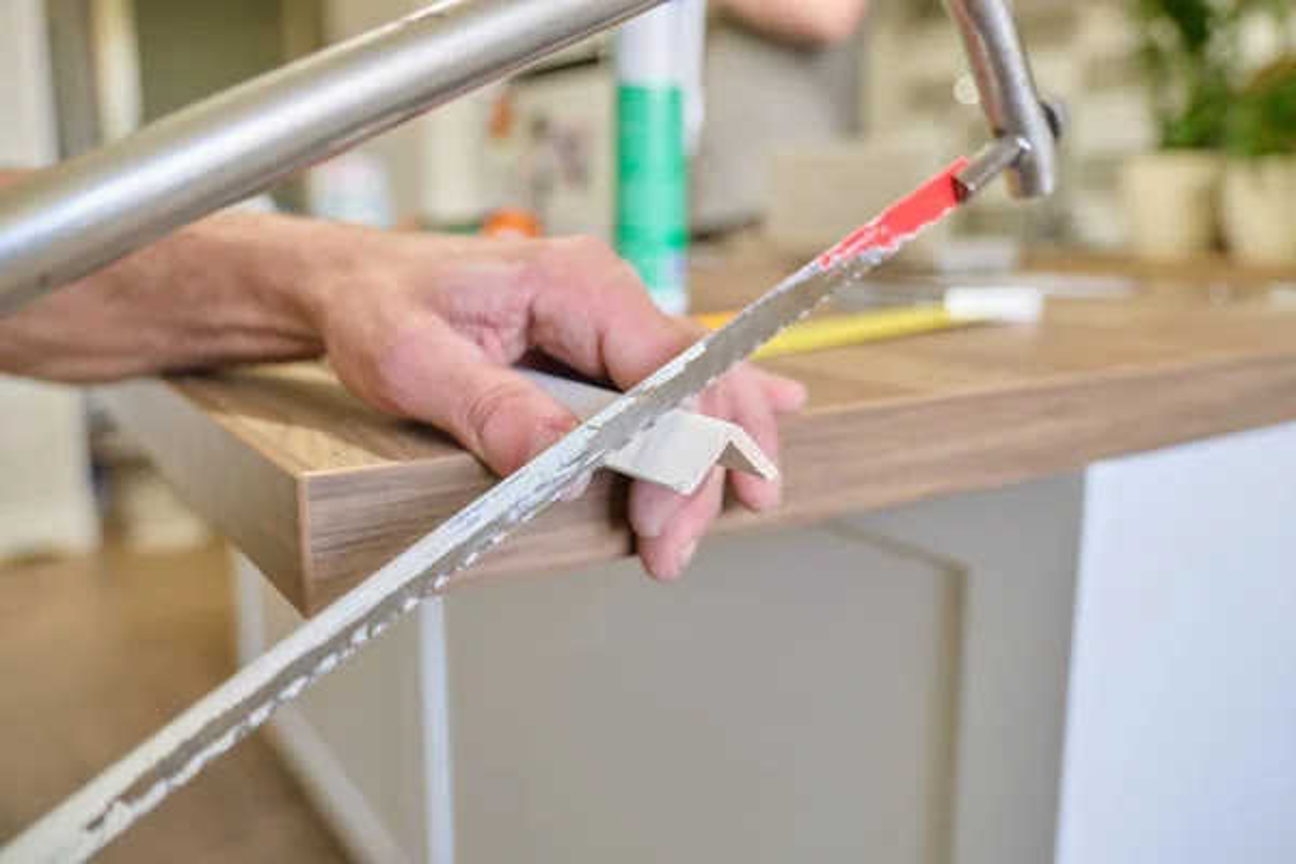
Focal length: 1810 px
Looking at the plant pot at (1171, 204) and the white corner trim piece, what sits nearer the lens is the white corner trim piece.
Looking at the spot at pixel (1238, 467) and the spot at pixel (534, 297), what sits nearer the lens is the spot at pixel (534, 297).
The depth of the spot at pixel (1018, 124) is 31.6 inches.
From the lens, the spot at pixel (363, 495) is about 27.5 inches away.
